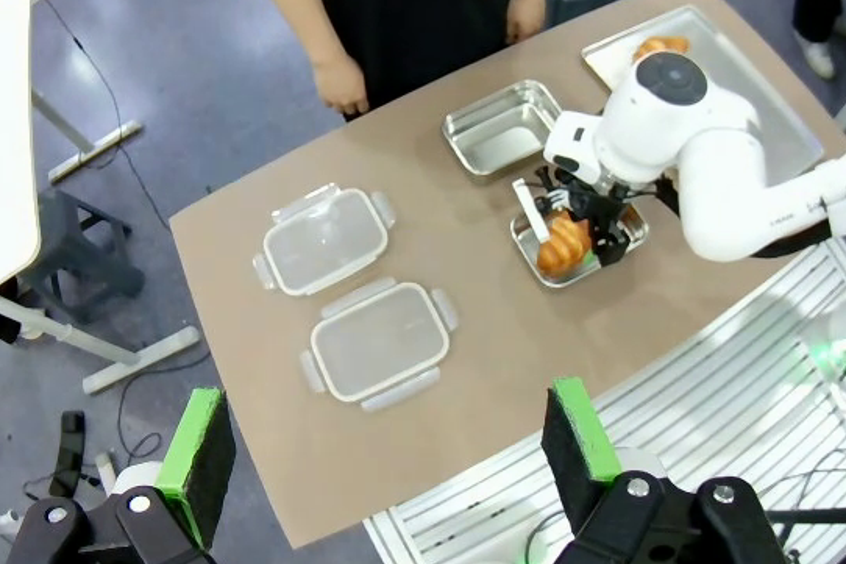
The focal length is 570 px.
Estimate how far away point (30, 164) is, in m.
1.109
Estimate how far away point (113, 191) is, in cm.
214.1
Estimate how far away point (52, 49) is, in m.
2.623
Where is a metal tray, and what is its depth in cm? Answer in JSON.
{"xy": [503, 130], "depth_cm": 92.9}
